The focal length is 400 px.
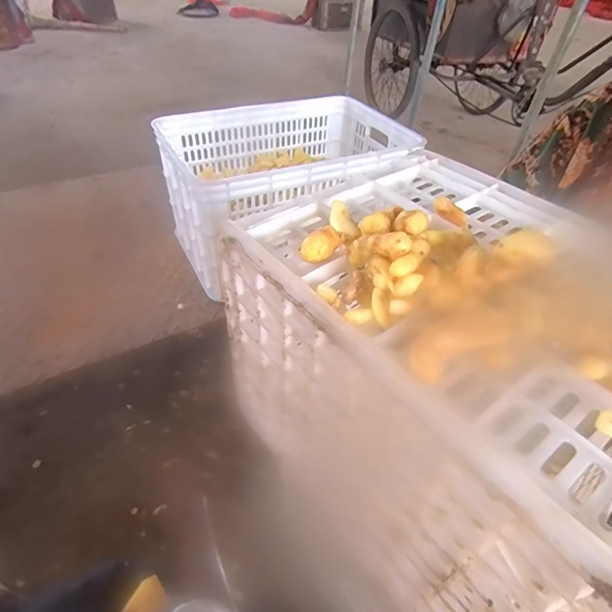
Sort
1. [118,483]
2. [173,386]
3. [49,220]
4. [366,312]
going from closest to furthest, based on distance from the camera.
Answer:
1. [366,312]
2. [118,483]
3. [173,386]
4. [49,220]

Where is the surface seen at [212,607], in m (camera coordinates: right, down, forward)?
(-0.059, 0.191, 0.255)

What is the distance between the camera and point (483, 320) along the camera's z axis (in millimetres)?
273

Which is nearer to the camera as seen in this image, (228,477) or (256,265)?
(256,265)

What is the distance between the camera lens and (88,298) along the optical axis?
86.6 centimetres

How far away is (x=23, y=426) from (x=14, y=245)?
44.9cm

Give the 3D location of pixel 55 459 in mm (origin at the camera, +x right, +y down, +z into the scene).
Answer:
(-520, 319, 839)

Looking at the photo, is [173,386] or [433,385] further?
[173,386]

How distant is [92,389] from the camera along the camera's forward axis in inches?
36.36

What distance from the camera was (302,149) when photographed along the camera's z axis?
1094 millimetres

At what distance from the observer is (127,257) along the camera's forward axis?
3.236 ft

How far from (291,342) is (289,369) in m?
0.038

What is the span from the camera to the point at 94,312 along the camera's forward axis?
0.842m

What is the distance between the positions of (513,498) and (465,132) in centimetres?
252.6

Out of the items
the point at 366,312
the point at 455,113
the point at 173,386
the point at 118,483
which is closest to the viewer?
the point at 366,312

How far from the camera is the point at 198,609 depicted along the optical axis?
255mm

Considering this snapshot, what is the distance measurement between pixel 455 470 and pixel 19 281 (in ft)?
3.236

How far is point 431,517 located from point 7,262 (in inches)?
41.90

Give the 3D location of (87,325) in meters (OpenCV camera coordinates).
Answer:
(-0.444, 0.039, 0.820)

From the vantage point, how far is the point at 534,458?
9.03 inches

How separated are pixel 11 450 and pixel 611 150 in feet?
3.991

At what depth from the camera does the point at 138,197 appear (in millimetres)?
1193

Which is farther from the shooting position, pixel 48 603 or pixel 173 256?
pixel 173 256
